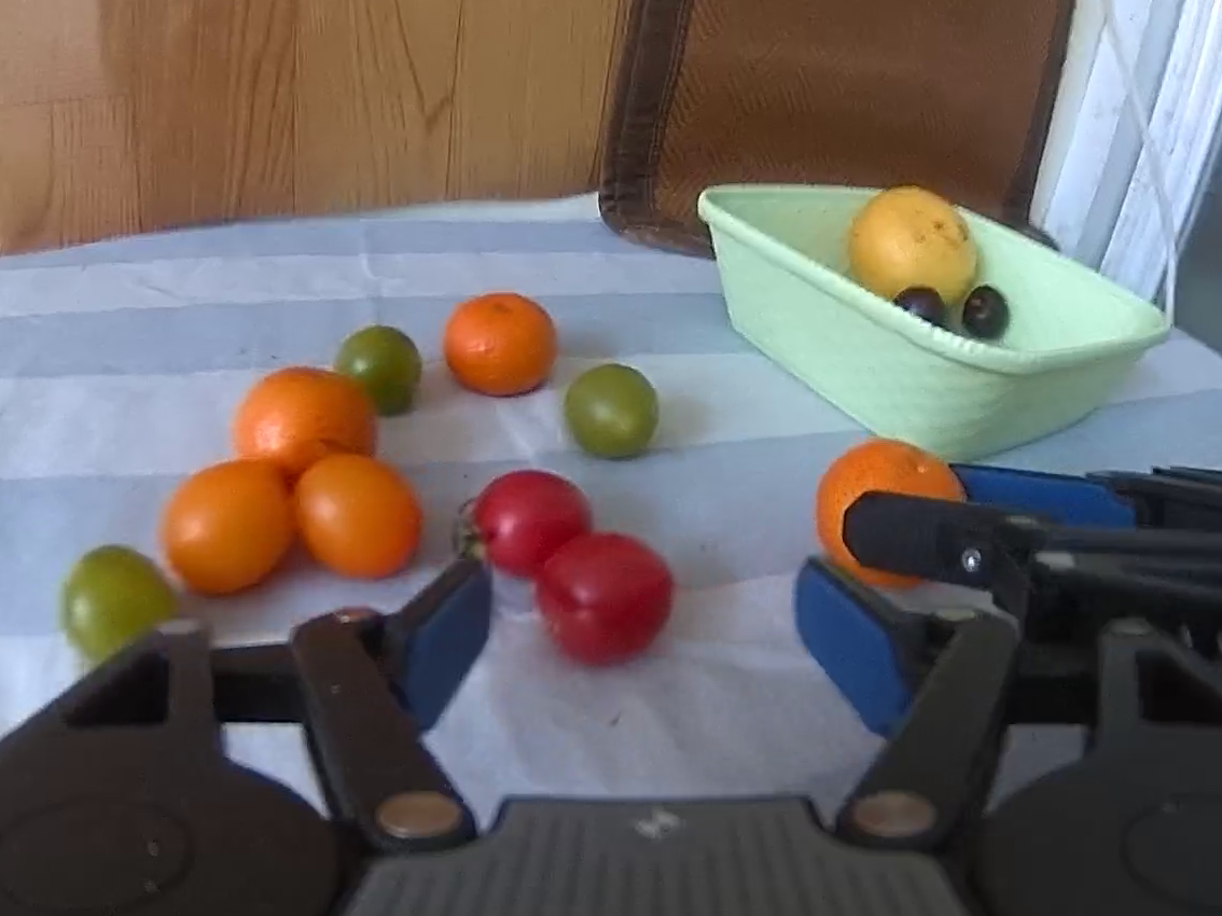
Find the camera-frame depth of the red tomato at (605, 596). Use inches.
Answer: About 7 inches.
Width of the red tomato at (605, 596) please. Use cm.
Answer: About 3 centimeters.
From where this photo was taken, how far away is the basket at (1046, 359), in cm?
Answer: Roughly 23 centimeters from the viewpoint.
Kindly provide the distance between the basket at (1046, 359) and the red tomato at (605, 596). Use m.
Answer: Approximately 0.16 meters.
